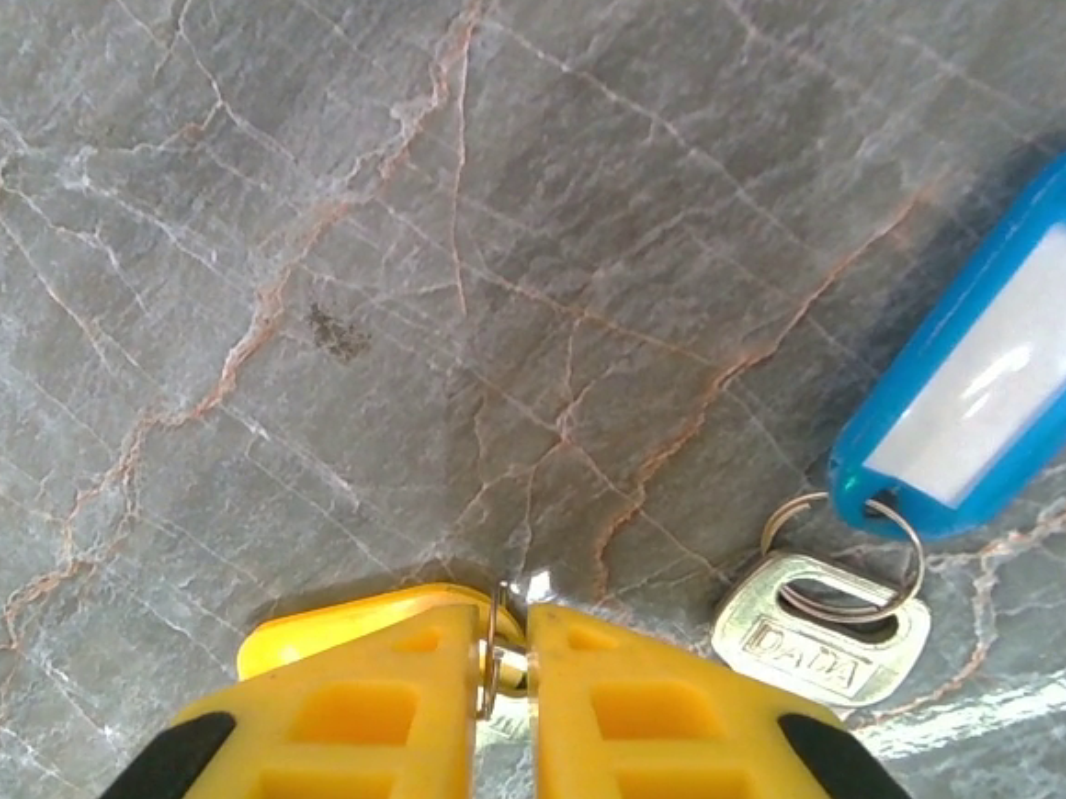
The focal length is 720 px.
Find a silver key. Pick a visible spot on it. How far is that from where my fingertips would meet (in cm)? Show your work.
Where the fingertips would meet: pixel (504, 636), depth ≈ 9.3 cm
Silver key: pixel (778, 647), depth ≈ 9.2 cm
Ahead = object depth - fingertip depth = 9.2 - 9.3 = -0.1 cm
Right of the fingertips ≈ 3.5 cm
Down from the fingertips ≈ 0.1 cm
Straight-line distance = √(ahead² + right² + down²) = √((-0.1)² + 3.5² + 0.1²) = 3.5 cm
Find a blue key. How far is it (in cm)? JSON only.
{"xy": [978, 401], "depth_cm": 7.4}
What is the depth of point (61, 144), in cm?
9.4
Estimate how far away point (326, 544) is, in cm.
10.7
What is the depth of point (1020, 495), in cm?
8.1
